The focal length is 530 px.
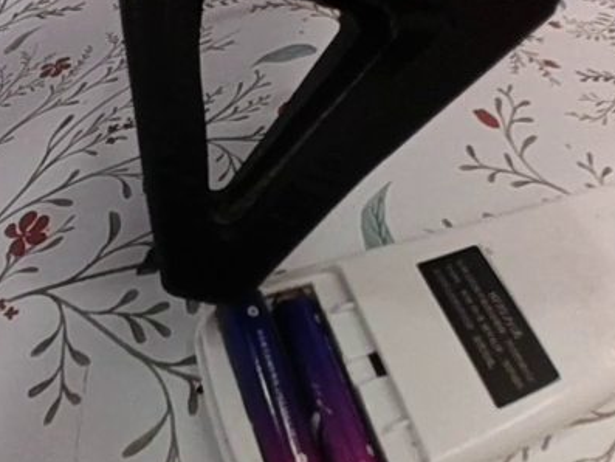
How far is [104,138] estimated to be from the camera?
0.17 m

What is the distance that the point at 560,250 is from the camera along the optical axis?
0.12m

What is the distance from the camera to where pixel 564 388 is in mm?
98

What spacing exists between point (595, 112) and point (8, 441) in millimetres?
226

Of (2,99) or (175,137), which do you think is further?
(2,99)

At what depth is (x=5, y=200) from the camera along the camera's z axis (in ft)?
0.48

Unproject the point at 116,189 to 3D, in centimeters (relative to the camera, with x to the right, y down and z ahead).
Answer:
(-5.7, -1.3, 15.0)

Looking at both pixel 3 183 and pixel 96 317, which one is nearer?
pixel 96 317

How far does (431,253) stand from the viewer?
11.9cm

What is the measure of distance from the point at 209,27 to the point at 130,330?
0.14 metres

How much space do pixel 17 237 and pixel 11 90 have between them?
0.267 feet

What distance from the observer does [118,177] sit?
0.15m

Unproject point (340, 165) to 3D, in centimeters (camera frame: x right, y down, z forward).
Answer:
(0.5, -1.1, 8.5)

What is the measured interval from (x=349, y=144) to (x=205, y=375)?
0.06 metres

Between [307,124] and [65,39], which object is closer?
[307,124]

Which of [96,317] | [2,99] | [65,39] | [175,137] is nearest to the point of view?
[175,137]

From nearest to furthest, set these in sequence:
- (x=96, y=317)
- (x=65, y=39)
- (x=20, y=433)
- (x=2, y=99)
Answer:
(x=20, y=433) → (x=96, y=317) → (x=2, y=99) → (x=65, y=39)

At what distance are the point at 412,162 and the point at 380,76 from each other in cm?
8.9

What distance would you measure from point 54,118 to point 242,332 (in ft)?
0.39

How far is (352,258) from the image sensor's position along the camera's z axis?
0.12 metres

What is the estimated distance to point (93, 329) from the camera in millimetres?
122

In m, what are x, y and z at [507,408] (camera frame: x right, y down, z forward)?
(0.040, 0.035, 0.096)

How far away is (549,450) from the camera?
10.6cm
